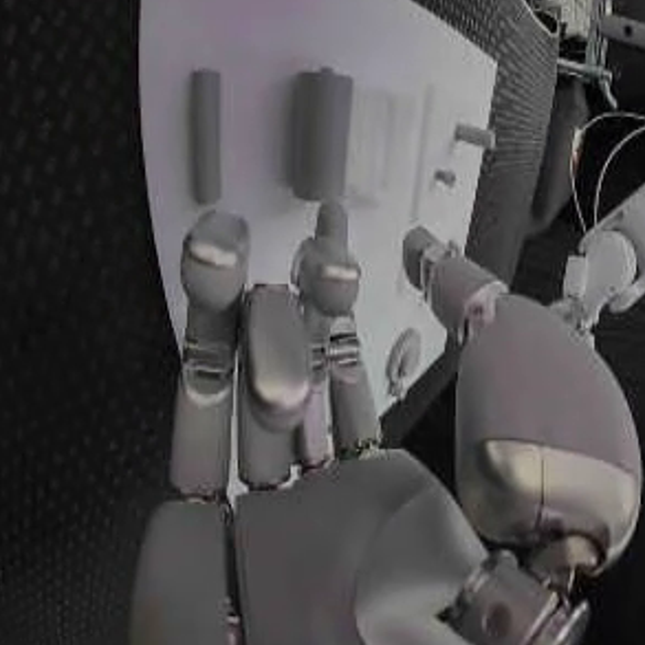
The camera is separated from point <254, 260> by 0.185m.
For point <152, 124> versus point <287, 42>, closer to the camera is point <152, 124>.
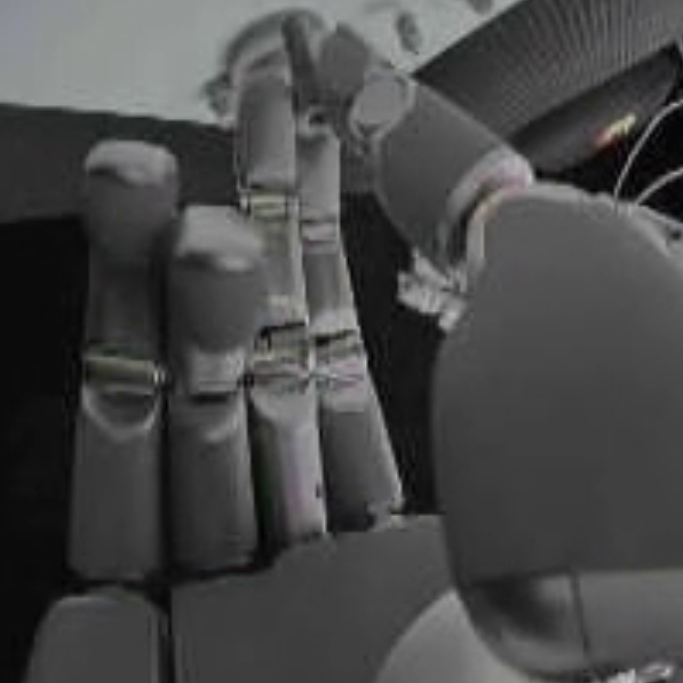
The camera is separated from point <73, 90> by 0.199m.
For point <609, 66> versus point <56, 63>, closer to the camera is point <56, 63>.
